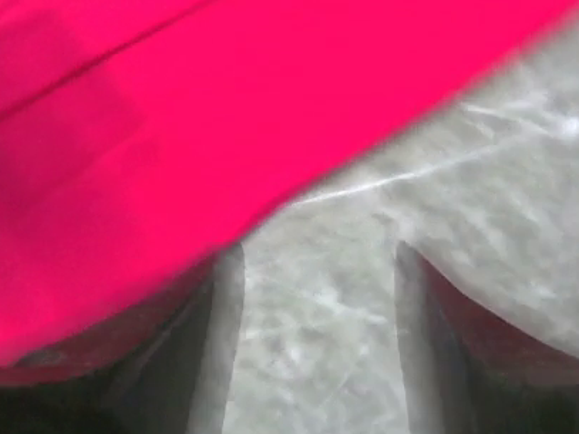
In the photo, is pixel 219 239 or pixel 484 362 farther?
pixel 219 239

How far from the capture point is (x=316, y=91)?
1.122ft

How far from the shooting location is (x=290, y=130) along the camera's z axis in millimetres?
345

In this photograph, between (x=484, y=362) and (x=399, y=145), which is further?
(x=399, y=145)

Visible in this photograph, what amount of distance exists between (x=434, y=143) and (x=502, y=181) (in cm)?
4.8

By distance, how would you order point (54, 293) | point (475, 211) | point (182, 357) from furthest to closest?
1. point (54, 293)
2. point (475, 211)
3. point (182, 357)

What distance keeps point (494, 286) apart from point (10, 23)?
350 millimetres

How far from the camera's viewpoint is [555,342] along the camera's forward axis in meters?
0.333

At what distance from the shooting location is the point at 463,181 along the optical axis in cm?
33.8

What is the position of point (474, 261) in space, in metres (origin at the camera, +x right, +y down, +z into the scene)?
(0.114, 0.027, 0.338)

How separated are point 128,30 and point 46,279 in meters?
0.165

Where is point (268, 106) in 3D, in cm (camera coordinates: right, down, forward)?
(-1.3, -6.9, 34.7)

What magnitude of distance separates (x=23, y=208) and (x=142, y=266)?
86 millimetres

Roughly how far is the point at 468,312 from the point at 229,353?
10.73 inches

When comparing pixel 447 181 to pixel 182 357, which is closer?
pixel 182 357

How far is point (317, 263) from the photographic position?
34.9 centimetres

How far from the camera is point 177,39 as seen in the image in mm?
354

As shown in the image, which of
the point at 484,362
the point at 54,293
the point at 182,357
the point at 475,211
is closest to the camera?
the point at 484,362

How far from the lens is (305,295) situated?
0.350 m

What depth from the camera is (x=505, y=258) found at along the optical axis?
0.336 m

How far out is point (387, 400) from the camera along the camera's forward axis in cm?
34.5

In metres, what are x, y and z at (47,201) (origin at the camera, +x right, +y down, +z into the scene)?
(-0.152, -0.010, 0.365)

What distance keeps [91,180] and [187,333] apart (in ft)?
0.926
